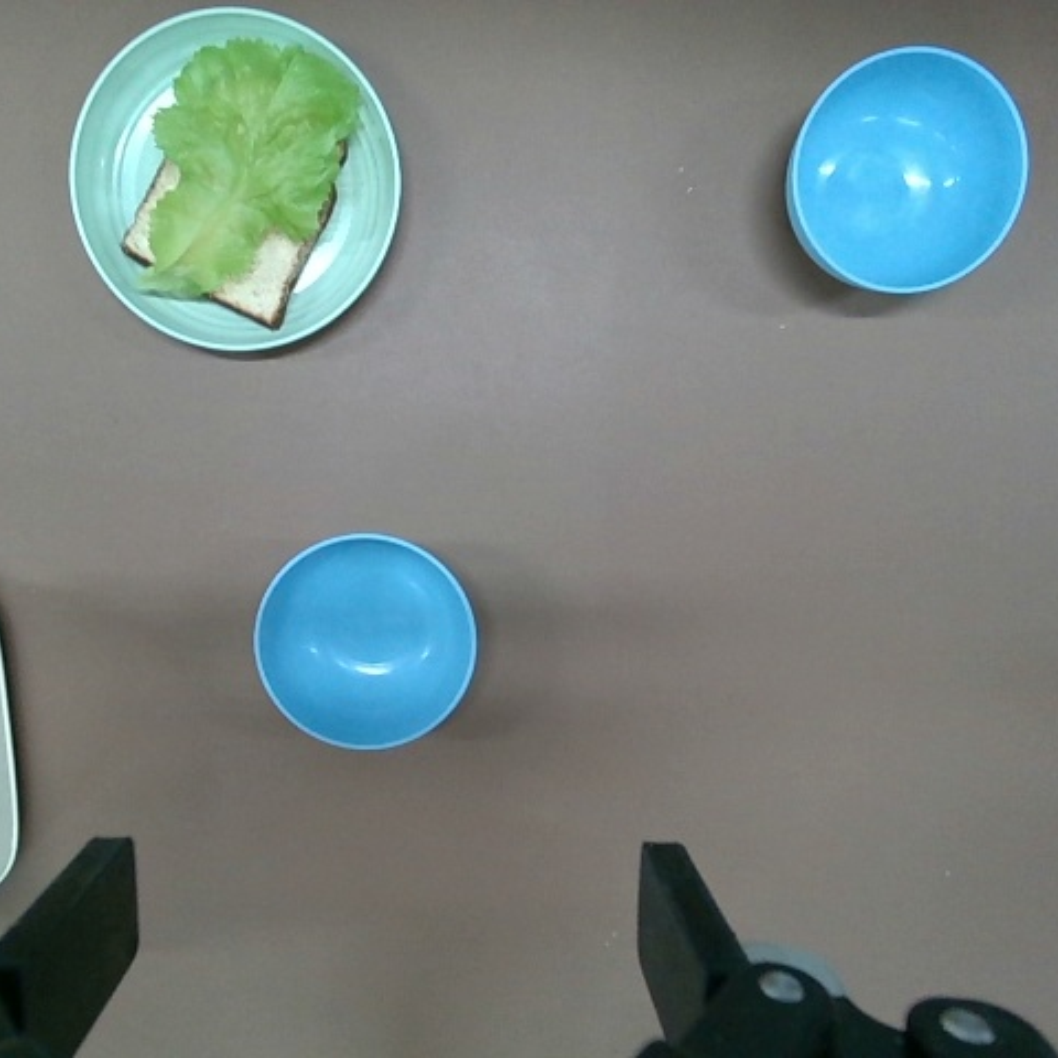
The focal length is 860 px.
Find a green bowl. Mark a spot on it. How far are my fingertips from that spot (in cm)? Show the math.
Where the fingertips would meet: at (392, 861), depth ~ 16.4 cm
Green bowl: at (113, 144), depth ~ 51.6 cm
Ahead = object depth - fingertip depth = 51.6 - 16.4 = 35.2 cm
Right of the fingertips ~ -19.2 cm
Down from the fingertips ~ -30.2 cm
Straight-line distance = sqrt(ahead**2 + right**2 + down**2) = sqrt(35.2**2 + (-19.2)**2 + (-30.2)**2) = 50.2 cm
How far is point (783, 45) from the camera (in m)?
0.519
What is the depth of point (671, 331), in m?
0.542
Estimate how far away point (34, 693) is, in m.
0.576
